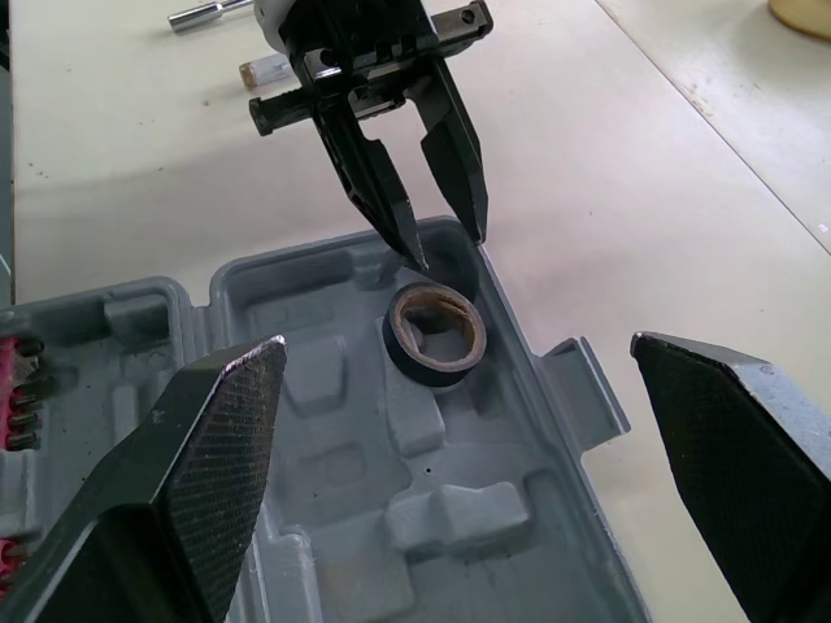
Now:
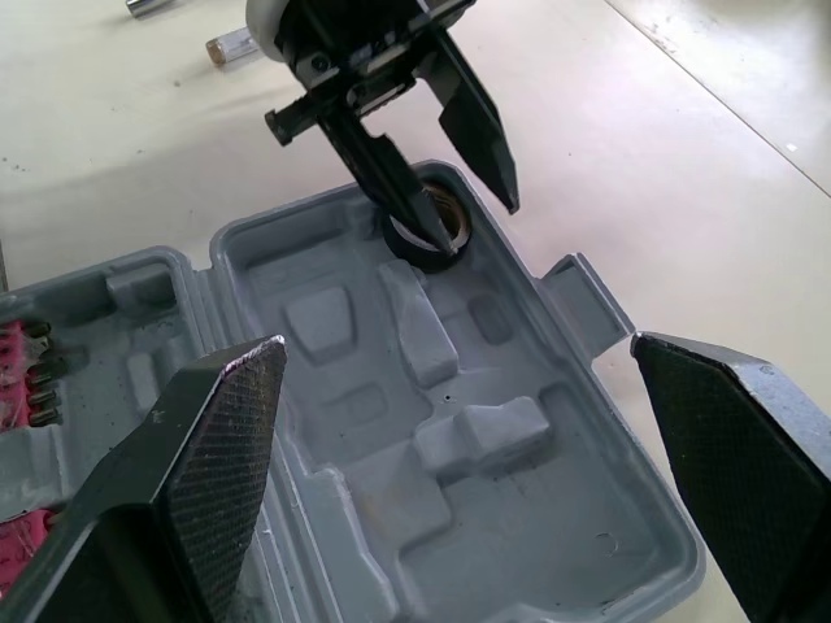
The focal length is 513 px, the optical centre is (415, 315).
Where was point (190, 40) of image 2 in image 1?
[226, 61]
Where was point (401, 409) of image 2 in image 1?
[380, 476]
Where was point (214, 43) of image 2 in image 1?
[247, 67]
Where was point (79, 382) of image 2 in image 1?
[64, 405]
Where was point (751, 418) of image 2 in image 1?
on the gripper
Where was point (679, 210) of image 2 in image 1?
[699, 293]
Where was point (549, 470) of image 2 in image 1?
[523, 563]
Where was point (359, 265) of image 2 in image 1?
[358, 316]
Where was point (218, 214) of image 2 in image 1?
[228, 245]
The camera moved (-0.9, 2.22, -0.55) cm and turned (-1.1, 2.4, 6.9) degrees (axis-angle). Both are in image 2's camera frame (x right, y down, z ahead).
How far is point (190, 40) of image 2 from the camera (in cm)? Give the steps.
Match in image 1: (226, 61)
Lens distortion: small
Without the rotation = (226, 61) rotated by (1.1, -2.4, -6.9) degrees = (169, 71)
Shift in y = 71 - 40 = 31 px
Pixels from centre = 71 - 315 = -244 px
Depth = (focal length * move down - pixels from centre * move ahead) / shift = (513 * 2.22 - (-244) * (-0.55)) / 31 = (1138.86 - 134.2) / 31 = 1004.66 / 31 = 32.4 cm
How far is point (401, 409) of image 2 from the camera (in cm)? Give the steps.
Match in image 1: (380, 476)
Lens distortion: small
Without the rotation = (380, 476) rotated by (1.1, -2.4, -6.9) degrees = (378, 470)
Shift in y = 470 - 409 = 61 px
Pixels from centre = 470 - 315 = 155 px
Depth = (focal length * move down - pixels from centre * move ahead) / shift = (513 * 2.22 - 155 * (-0.55)) / 61 = (1138.86 - (-85.25)) / 61 = 1224.11 / 61 = 20.1 cm
